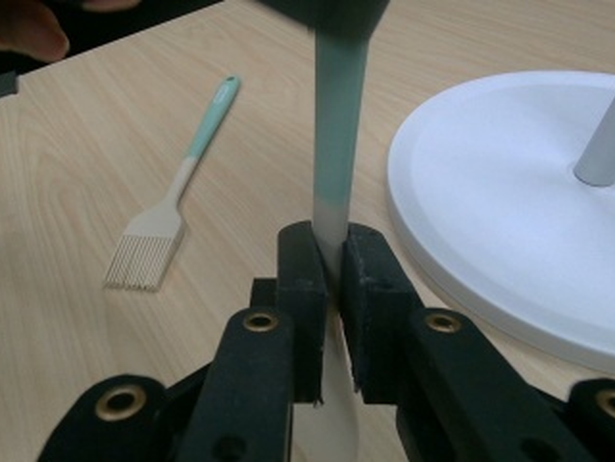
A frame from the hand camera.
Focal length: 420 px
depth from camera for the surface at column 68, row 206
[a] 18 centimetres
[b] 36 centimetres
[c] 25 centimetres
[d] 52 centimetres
c
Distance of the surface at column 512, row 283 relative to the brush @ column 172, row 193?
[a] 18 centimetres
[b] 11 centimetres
a
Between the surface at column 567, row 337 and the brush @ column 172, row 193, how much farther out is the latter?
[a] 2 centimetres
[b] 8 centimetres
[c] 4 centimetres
b
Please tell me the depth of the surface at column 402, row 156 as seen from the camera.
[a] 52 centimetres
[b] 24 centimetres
b
